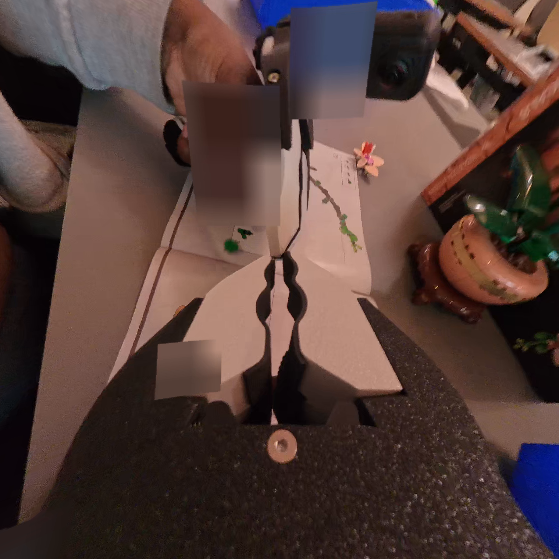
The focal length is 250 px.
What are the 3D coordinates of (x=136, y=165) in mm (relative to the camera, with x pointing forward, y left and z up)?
(202, 117, 93)

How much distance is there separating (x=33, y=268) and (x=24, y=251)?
1.9 centimetres

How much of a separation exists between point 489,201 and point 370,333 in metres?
0.277

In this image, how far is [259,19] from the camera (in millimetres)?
376

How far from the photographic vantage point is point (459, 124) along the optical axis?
1.627ft

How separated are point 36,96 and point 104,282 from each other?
23.2 cm

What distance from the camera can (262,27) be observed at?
36.8 cm

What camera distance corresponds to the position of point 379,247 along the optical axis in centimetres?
25.3

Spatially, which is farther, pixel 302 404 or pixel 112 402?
pixel 302 404

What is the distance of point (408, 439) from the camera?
0.054 metres

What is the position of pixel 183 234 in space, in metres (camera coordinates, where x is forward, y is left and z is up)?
(0.188, 0.073, 0.034)

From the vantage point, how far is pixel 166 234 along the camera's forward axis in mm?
183

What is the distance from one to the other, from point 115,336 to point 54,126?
308mm

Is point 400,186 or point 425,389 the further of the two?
point 400,186

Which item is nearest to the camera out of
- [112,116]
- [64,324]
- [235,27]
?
[64,324]

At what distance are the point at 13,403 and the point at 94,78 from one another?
0.865 feet

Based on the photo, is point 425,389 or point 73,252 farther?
point 73,252

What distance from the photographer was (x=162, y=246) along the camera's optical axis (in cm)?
17.9

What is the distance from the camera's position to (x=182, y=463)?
4.7 cm

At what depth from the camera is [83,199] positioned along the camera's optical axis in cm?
17.6

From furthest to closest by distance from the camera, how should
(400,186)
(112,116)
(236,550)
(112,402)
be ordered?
(400,186), (112,116), (112,402), (236,550)

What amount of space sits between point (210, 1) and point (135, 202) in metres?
0.413

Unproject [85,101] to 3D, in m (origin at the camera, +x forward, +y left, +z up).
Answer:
(0.213, 0.167, 0.154)
